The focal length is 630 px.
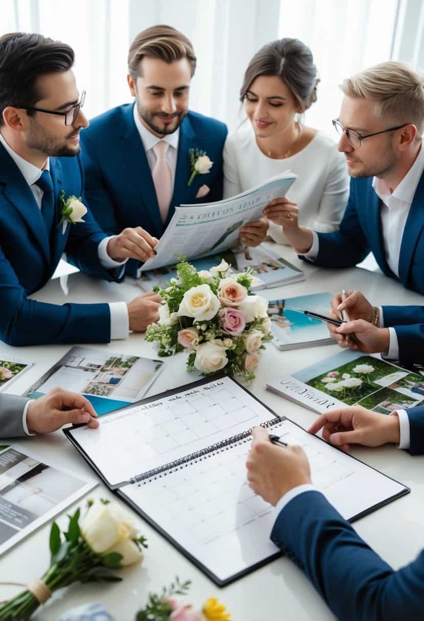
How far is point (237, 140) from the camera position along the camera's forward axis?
2557mm

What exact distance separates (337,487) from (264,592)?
0.29 metres

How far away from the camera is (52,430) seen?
1.34 m

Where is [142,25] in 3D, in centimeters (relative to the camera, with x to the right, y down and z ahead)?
(-34, -141, 312)

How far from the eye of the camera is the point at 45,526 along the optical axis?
112cm

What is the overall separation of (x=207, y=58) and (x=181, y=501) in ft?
9.48

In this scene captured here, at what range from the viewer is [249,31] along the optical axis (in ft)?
11.4

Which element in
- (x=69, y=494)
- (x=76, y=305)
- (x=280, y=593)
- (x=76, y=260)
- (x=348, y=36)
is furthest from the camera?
(x=348, y=36)

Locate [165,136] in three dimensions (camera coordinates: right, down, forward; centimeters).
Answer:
(-17, -65, 235)

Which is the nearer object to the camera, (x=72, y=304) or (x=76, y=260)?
(x=72, y=304)

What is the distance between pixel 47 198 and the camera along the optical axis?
6.39 feet

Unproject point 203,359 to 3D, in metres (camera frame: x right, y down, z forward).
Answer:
(-0.02, 0.12, 1.52)

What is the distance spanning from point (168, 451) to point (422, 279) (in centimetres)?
114

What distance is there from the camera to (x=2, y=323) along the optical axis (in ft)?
5.59

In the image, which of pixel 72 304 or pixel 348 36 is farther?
pixel 348 36

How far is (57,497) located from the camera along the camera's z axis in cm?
118

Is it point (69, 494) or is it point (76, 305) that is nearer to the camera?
point (69, 494)

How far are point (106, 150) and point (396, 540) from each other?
5.61 ft

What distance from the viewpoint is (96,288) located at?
2.09m

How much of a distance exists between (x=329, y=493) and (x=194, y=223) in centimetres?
106

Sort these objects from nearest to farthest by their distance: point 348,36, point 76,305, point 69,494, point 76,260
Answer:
1. point 69,494
2. point 76,305
3. point 76,260
4. point 348,36

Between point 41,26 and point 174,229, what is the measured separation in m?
1.55

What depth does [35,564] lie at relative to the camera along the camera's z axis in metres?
1.04
